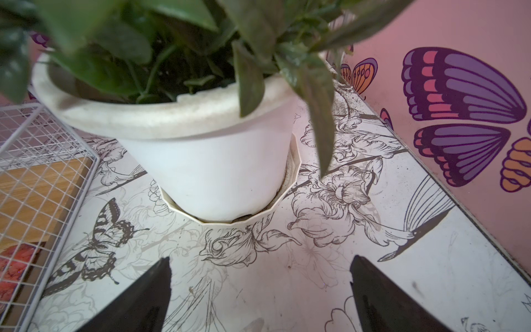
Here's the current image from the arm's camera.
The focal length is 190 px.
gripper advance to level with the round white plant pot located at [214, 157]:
1in
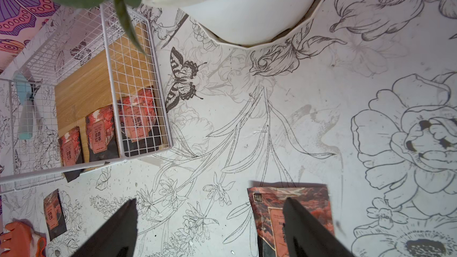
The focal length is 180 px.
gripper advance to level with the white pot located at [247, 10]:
3in
